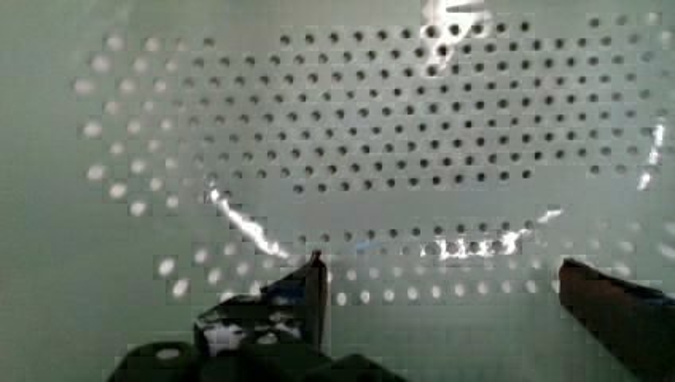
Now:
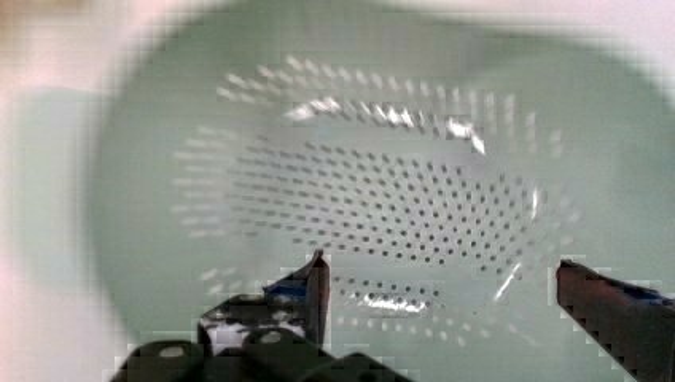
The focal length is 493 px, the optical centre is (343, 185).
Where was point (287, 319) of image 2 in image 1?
on the gripper
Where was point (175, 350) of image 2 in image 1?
on the gripper
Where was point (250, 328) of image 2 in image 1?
on the gripper
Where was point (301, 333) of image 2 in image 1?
on the gripper
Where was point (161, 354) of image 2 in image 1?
on the gripper
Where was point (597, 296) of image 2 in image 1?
on the gripper
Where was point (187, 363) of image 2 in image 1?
on the gripper
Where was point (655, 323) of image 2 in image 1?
on the gripper
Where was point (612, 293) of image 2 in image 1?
on the gripper
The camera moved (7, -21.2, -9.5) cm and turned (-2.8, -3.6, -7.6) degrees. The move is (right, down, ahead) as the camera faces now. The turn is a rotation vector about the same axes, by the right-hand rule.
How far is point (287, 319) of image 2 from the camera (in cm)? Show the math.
In image 1: it moves with the camera, so can't triangulate
Depth by eye ≈ 11.5 cm
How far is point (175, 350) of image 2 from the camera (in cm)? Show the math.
In image 1: it moves with the camera, so can't triangulate
Depth by eye ≈ 9.7 cm
